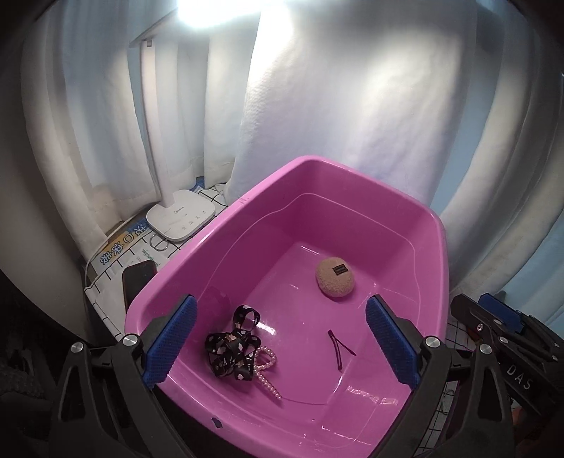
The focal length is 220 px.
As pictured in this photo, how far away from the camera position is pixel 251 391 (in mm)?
247

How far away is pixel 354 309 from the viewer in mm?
351

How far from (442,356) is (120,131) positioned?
47.6 centimetres

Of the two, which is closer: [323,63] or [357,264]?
[323,63]

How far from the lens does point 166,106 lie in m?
0.32

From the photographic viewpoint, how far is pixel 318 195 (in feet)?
1.17

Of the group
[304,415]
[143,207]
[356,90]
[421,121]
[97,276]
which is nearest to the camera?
[421,121]

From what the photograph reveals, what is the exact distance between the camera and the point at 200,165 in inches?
20.84

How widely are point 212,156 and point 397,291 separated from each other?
0.47m

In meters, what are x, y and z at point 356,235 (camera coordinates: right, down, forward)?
(0.130, -0.002, 0.366)

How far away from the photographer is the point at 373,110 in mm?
250

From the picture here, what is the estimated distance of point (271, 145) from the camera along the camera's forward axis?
32.2 cm

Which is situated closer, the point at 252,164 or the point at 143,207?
the point at 252,164

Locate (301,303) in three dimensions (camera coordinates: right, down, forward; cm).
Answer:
(3.3, 11.2, 35.1)

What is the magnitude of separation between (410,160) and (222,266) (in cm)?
28.8

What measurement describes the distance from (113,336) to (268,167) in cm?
40.3

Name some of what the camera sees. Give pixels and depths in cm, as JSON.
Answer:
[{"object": "tan fuzzy ball", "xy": [335, 278], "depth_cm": 34.8}, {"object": "dark phone", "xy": [138, 282], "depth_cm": 33.3}, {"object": "thin dark hair clip", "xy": [336, 345], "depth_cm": 30.5}, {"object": "black patterned ribbon", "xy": [231, 347], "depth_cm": 23.7}, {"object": "pink plastic tub", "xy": [247, 208], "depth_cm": 23.5}]

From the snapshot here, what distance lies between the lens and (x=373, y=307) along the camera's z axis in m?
0.10
